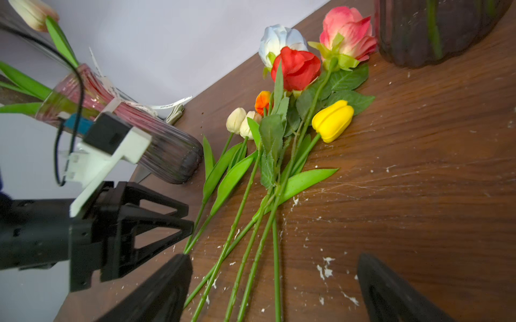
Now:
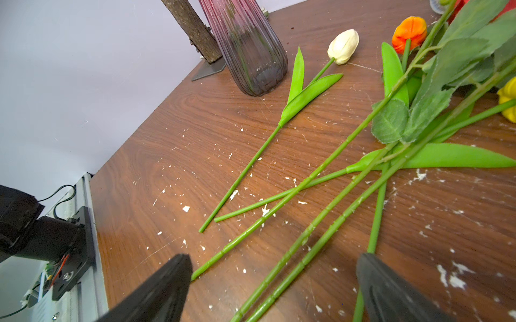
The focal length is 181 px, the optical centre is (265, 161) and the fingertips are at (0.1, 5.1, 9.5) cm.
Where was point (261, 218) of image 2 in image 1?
[204, 294]
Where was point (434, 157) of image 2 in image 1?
[295, 186]
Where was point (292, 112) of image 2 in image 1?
[211, 187]
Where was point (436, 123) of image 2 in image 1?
[289, 162]
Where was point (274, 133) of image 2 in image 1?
[200, 212]
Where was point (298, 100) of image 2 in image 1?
[212, 176]
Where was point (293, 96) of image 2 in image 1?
[208, 174]
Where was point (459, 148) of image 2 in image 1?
[305, 174]
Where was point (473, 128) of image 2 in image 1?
[313, 153]
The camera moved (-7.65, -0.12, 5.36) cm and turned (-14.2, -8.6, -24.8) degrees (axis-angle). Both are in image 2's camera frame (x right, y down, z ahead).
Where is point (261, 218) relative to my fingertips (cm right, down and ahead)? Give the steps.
Match in image 1: (204, 294)
Lens distortion: small
Corrected for the turn = (204, 294) rotated by (14.2, 8.6, 24.8) degrees = (204, 206)
Shift in x = 204 - 261 = -57 px
Pixels from centre = 204 - 265 = -61 px
Depth = (focal length * move right - pixels from centre * move ahead) / shift = (181 * (-7.65) - (-61) * 5.36) / (-57) = (-1384.65 - (-326.96)) / (-57) = -1057.69 / (-57) = 18.6 cm
Right of the camera: about -0.3 cm
Down from the camera: about 5.5 cm
From the fingertips = (right, down, depth) - fingertips = (-0.3, 5.5, 18.6) - (0.1, 5.1, 9.5) = (-0.4, 0.4, 9.1) cm
If I closed now, would that point be between the fingertips? no
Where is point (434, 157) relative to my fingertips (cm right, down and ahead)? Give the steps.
Match in image 1: (295, 186)
Lens distortion: small
Corrected for the turn = (295, 186) rotated by (14.2, 8.6, 24.8) degrees = (319, 159)
Shift in x = 319 - 434 = -115 px
Pixels from centre = 319 - 265 = 54 px
Depth = (focal length * move right - pixels from centre * move ahead) / shift = (181 * (-7.65) - 54 * 5.36) / (-115) = (-1384.65 - 289.44) / (-115) = -1674.09 / (-115) = 14.6 cm
Right of the camera = (x - centre x) * depth / focal length = (434 - 265) * 14.6 / 181 = 13.6 cm
Down from the camera = (y - centre y) * depth / focal length = (157 - 161) * 14.6 / 181 = -0.3 cm
From the fingertips = (right, down, depth) - fingertips = (13.6, -0.3, 14.6) - (0.1, 5.1, 9.5) = (13.5, -5.4, 5.1) cm
If I closed now, would that point be between the fingertips? no
